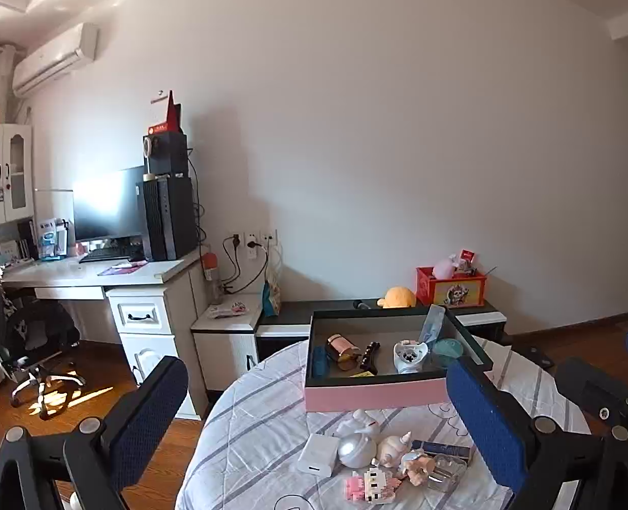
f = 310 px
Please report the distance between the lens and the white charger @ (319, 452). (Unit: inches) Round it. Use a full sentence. The distance between the lens and the white charger @ (319, 452) is 12 in.
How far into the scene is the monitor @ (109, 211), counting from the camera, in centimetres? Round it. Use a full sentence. From where the picture was taken, the monitor @ (109, 211) is about 141 cm away.
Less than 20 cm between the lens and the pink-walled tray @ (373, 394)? no
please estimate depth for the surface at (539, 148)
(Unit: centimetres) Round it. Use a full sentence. The range from the camera to the surface at (539, 148) is 145 cm.
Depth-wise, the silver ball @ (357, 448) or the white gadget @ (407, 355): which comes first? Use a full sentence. Between the silver ball @ (357, 448) and the white gadget @ (407, 355), the one more in the foreground is the silver ball.
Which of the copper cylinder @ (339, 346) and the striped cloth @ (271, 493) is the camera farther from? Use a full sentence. When the copper cylinder @ (339, 346) and the striped cloth @ (271, 493) are compared by camera distance, the farther is the copper cylinder.
